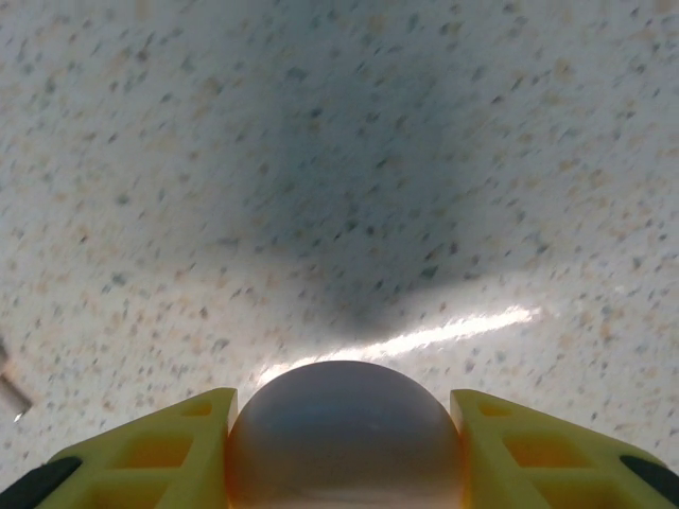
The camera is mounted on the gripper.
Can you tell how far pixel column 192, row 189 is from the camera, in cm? 12.0 centimetres
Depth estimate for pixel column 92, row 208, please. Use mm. 125 millimetres
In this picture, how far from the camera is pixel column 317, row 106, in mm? 109 millimetres
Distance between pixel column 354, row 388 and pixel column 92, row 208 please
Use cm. 10.1 centimetres
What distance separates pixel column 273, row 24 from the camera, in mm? 104 millimetres
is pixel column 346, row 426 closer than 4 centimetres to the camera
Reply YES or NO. NO
